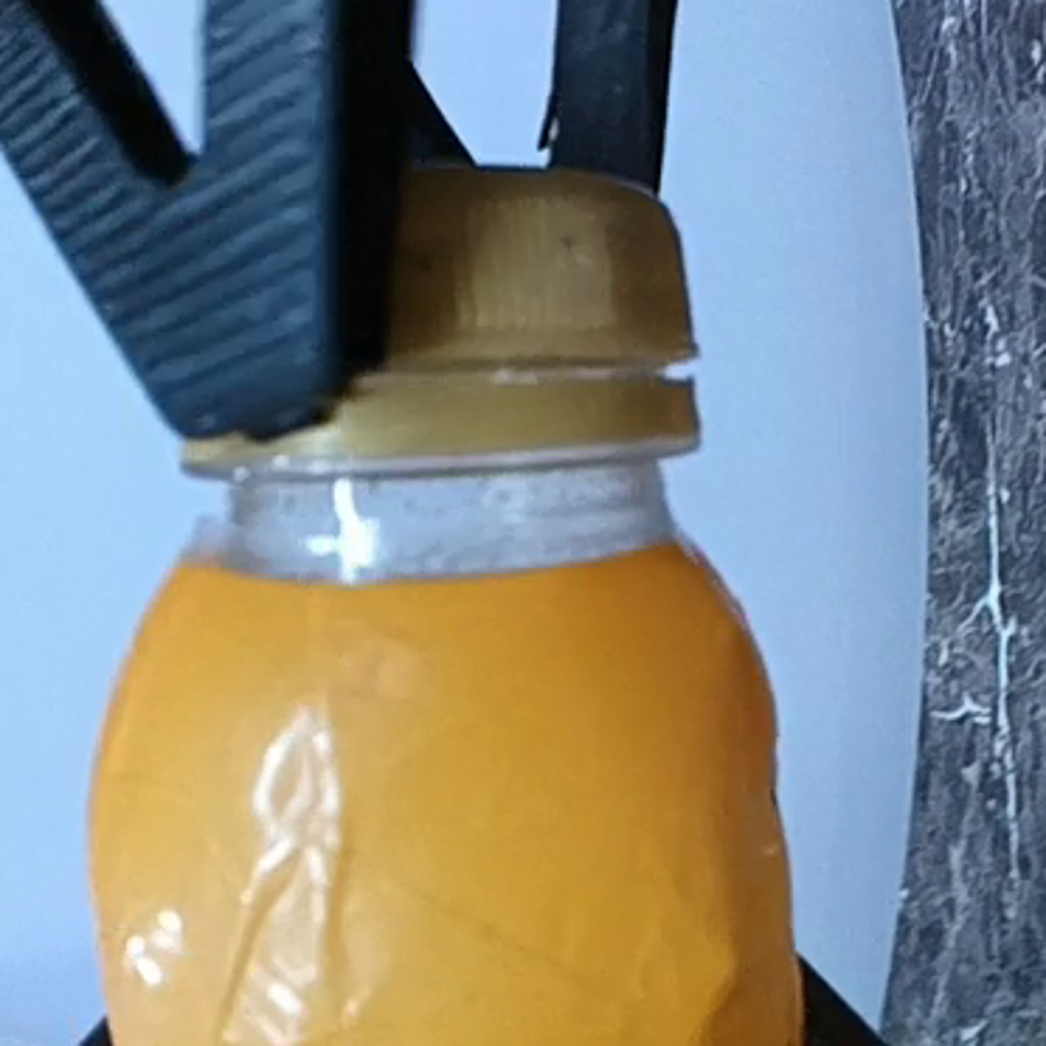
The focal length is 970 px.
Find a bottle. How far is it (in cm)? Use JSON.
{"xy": [440, 850], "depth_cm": 5.4}
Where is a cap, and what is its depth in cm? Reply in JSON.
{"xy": [541, 324], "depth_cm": 6.2}
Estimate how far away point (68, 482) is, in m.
0.61
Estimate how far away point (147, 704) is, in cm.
6.3
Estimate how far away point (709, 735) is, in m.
0.06
